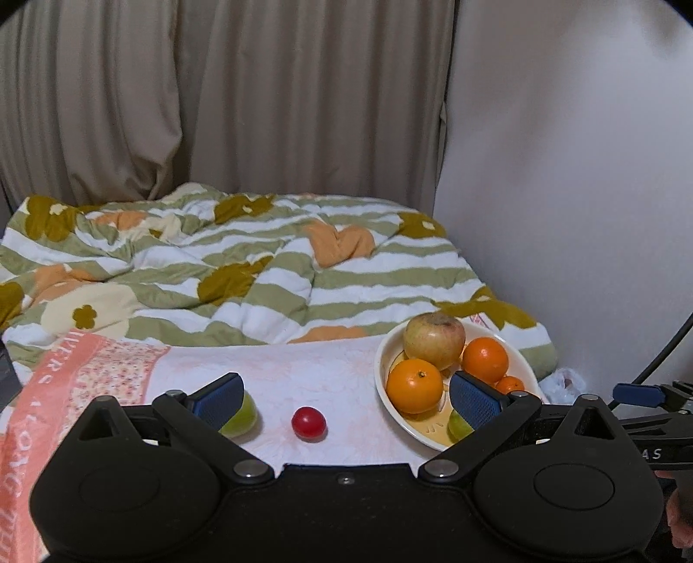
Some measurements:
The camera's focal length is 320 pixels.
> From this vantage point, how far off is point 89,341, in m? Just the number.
0.35
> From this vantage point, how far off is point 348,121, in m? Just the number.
1.22
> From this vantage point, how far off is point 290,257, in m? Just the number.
0.81
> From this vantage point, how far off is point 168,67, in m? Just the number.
0.81
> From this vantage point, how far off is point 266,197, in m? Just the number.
1.19
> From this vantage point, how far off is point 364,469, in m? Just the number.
0.06
